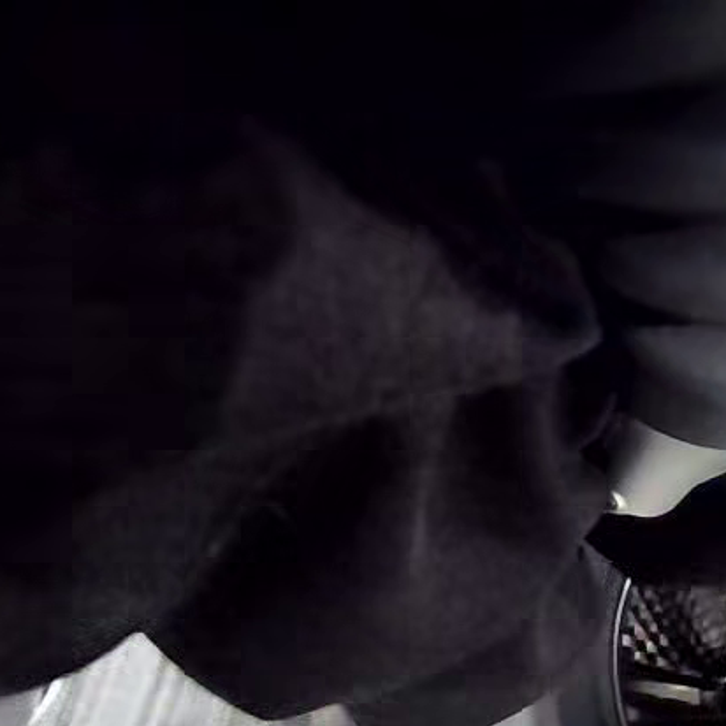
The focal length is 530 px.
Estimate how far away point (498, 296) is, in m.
0.063
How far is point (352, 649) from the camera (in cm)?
7.6
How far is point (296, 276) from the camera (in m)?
0.055
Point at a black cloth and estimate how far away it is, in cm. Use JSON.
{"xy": [236, 382], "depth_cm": 5.6}
